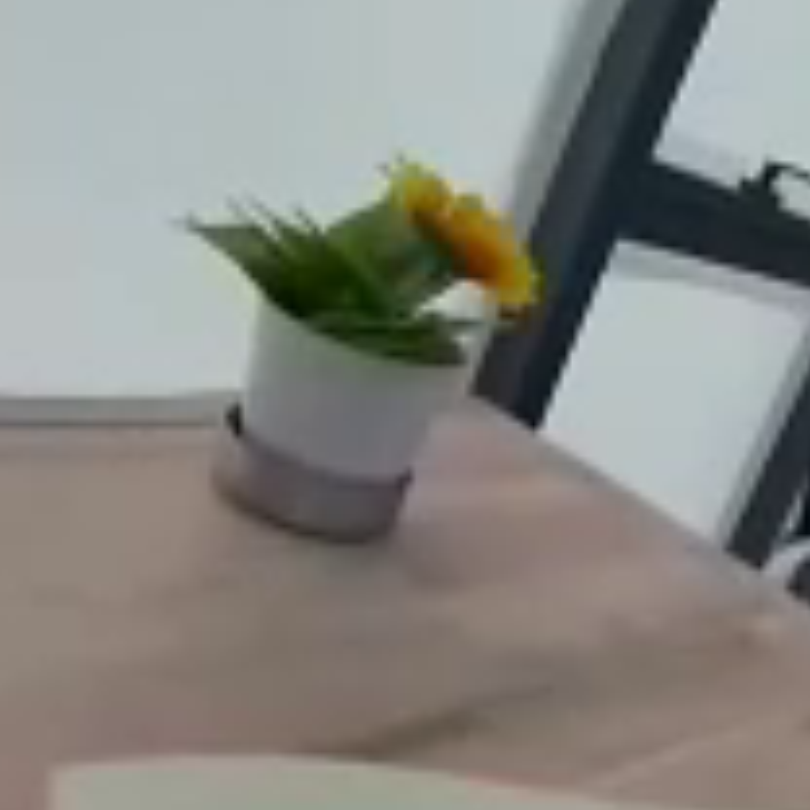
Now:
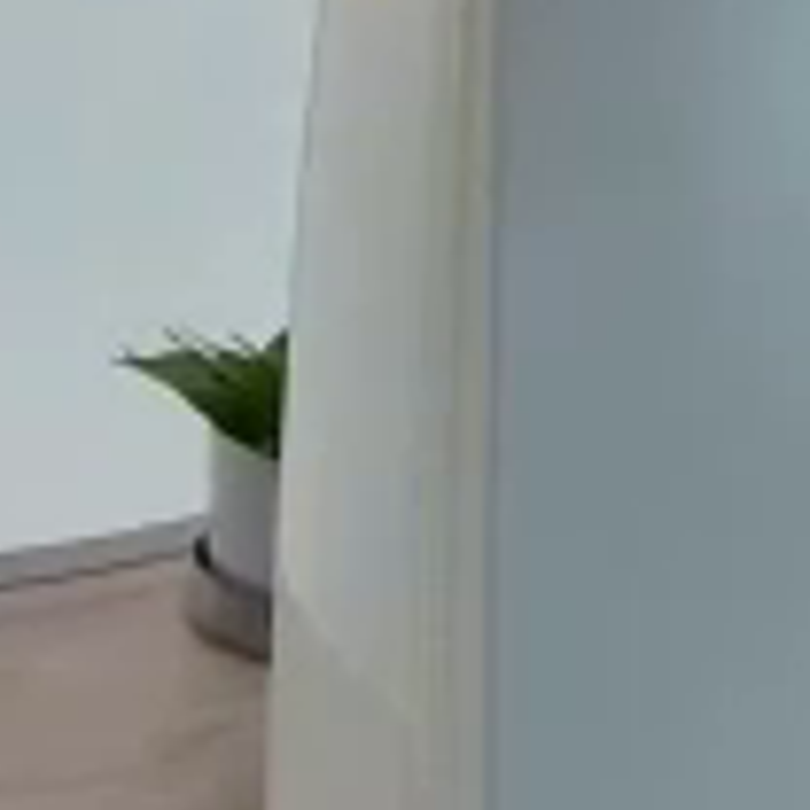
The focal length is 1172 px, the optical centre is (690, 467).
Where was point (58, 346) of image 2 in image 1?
[115, 204]
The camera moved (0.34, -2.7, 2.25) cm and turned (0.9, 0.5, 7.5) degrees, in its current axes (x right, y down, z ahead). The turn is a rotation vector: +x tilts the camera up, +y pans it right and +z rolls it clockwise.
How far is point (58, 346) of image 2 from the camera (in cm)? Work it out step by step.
Same point in image 1: (115, 204)
Lens distortion: too large to triangulate
Depth by eye: about 93.0 cm
